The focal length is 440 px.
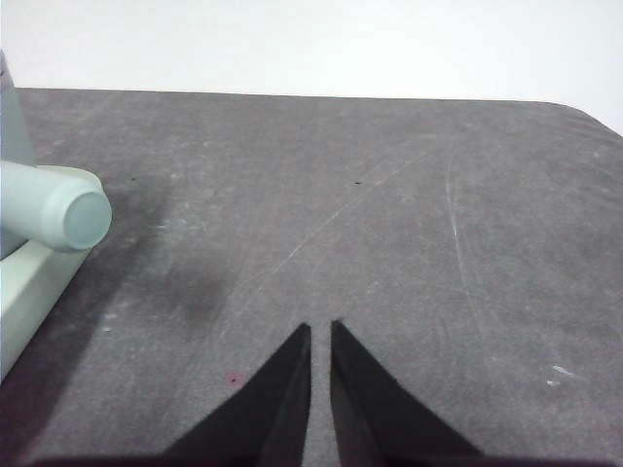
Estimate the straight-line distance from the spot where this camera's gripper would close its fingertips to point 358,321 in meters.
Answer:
0.174

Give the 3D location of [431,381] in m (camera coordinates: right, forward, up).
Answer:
(0.065, 0.255, -0.087)

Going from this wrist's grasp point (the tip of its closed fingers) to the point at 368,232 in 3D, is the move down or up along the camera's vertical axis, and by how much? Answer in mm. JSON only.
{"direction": "up", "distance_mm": 30}

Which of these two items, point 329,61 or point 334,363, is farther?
point 329,61

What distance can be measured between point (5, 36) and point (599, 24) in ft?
2.853

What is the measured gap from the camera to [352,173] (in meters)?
0.474

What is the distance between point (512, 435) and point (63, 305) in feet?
0.926

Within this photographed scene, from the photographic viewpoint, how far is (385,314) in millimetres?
299

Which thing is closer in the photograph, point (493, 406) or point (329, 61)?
point (493, 406)

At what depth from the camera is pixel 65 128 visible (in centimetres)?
53.8

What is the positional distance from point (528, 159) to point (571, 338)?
30.1cm

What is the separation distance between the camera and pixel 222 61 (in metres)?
0.665

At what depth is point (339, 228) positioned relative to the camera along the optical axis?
0.384 meters

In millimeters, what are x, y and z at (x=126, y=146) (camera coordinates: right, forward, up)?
(-221, 505, 98)

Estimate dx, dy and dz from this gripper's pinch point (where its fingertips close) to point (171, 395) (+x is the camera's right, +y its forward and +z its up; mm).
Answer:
(-81, 116, -59)

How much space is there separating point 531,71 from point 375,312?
0.571 meters

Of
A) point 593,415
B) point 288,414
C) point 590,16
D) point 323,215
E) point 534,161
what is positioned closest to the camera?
point 288,414

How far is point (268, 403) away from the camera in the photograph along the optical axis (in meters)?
0.080

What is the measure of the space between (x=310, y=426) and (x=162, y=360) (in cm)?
9.6

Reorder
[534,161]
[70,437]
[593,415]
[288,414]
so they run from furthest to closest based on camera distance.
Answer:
1. [534,161]
2. [593,415]
3. [70,437]
4. [288,414]

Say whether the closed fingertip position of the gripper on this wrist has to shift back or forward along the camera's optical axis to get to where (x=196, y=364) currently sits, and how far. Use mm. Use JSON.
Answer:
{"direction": "forward", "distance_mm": 134}

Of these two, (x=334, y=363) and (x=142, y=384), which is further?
(x=142, y=384)

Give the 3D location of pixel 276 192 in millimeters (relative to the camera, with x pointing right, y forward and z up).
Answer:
(-42, 433, 40)

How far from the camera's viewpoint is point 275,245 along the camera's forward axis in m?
0.359

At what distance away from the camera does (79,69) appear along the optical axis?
0.662m

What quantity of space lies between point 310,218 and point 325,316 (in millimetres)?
124

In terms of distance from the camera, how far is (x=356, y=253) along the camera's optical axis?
0.355 metres
